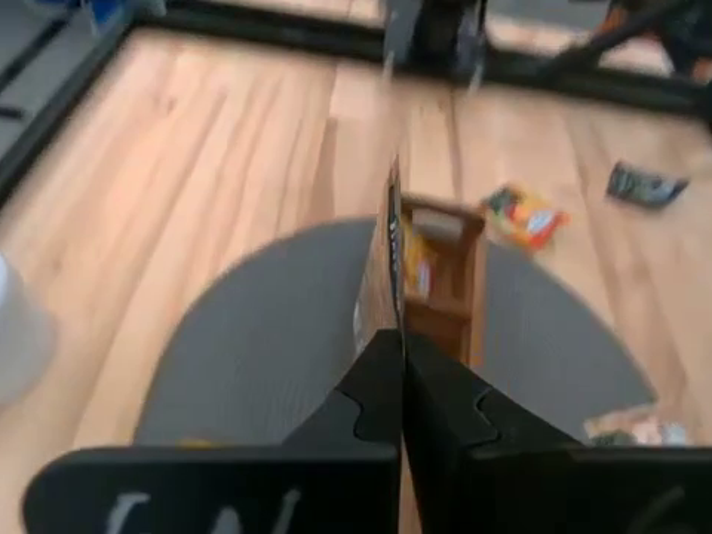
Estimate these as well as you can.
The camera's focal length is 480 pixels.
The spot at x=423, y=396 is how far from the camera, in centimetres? Around 7.7 cm.
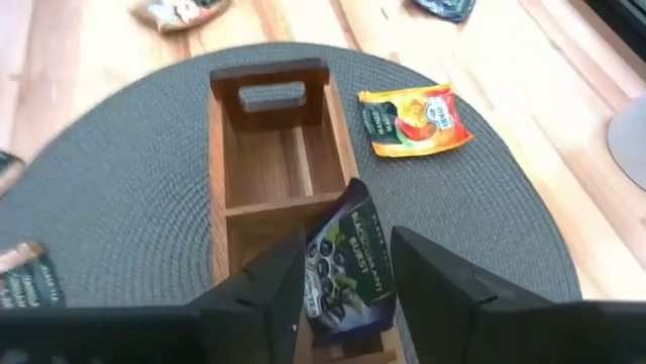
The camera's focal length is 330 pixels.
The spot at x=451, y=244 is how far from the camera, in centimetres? Around 20.8 cm.
